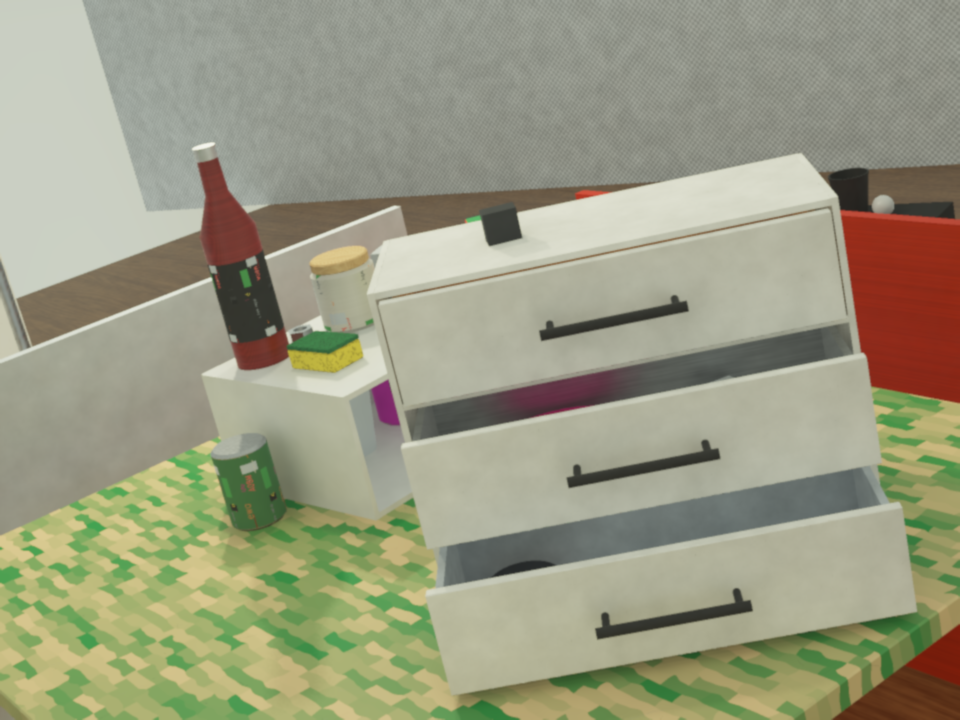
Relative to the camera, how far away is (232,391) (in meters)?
2.010

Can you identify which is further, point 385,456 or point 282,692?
point 385,456

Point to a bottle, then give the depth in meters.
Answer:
[239, 271], 1.973 meters

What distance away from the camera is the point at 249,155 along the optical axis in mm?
6993

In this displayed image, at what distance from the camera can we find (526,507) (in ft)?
4.807

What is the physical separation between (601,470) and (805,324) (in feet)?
0.841

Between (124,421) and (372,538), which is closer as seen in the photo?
(372,538)

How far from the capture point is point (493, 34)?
597.1 cm

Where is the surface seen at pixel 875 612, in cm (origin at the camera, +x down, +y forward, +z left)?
(23.7, 141.0, -37.1)

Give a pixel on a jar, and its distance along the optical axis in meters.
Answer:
[343,288], 2.053 meters

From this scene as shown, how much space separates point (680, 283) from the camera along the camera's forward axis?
147.0cm

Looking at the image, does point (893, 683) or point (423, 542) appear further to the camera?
point (893, 683)

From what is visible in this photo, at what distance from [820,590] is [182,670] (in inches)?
27.32

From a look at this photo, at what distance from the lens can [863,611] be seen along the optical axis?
1.410 m

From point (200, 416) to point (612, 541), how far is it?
1111 millimetres

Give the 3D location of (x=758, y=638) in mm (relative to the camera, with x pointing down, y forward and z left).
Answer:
(263, 1423, -263)

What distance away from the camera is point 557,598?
1413 millimetres

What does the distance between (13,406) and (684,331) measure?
1.267 metres

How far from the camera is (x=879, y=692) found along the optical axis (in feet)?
7.887
